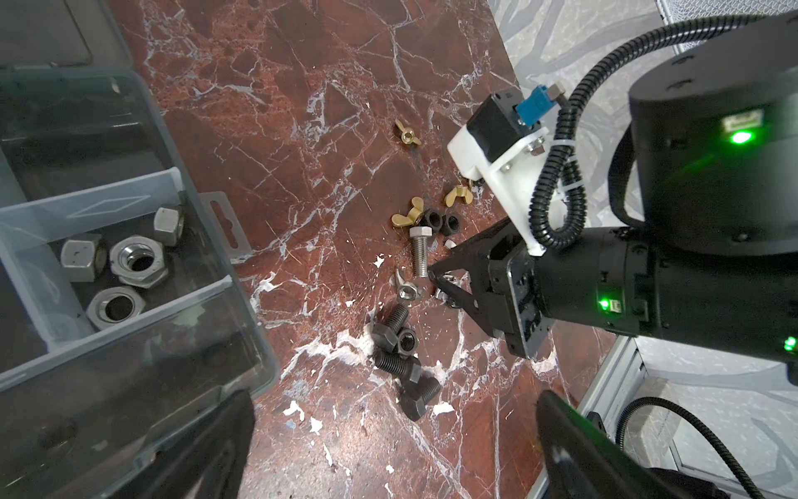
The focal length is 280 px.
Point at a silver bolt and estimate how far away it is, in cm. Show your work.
Position in the image: (419, 233)
Edges: (420, 226), (420, 276)
Size in pixels = 276 - 226 = 50 px
Real size ≈ 5.0 cm
Depth = focal length · real size / size in pixels = 280 · 5.0 / 50 = 28.0 cm
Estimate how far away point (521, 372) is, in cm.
36.7
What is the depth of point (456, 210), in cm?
35.9
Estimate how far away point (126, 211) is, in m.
0.17
